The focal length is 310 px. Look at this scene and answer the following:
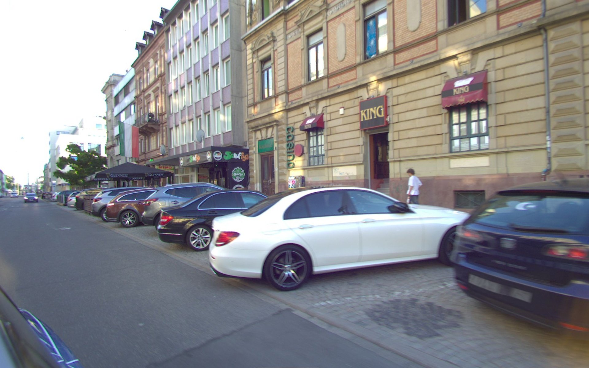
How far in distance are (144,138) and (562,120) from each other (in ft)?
119

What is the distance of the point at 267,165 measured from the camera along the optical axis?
17.4 meters

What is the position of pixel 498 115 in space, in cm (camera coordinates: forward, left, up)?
(883, -604, 190)

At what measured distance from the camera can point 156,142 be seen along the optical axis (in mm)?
32225

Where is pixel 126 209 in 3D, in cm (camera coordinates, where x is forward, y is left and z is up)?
(1205, 645, -102)

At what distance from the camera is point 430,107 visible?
1037 centimetres

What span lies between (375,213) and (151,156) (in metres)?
33.2

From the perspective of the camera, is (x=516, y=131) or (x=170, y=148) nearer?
(x=516, y=131)

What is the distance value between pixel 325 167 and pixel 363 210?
30.4ft

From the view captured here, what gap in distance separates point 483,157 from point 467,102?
1.77 m

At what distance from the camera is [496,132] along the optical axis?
890 centimetres

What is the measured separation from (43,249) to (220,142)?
41.3 ft

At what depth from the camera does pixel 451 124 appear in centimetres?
992

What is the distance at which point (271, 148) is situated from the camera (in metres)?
16.7

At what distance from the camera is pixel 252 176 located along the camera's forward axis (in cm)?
1828

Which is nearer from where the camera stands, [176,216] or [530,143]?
[176,216]

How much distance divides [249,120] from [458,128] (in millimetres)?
11710

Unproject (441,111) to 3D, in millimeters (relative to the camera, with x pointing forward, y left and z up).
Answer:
(10110, -5017, 2298)

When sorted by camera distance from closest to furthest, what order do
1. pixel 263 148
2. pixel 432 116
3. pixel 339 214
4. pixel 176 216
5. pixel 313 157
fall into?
pixel 339 214 < pixel 176 216 < pixel 432 116 < pixel 313 157 < pixel 263 148

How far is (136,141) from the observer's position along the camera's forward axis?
105ft

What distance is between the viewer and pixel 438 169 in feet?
33.4

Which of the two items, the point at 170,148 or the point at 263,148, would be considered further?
the point at 170,148

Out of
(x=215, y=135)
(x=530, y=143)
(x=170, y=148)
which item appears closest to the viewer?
(x=530, y=143)
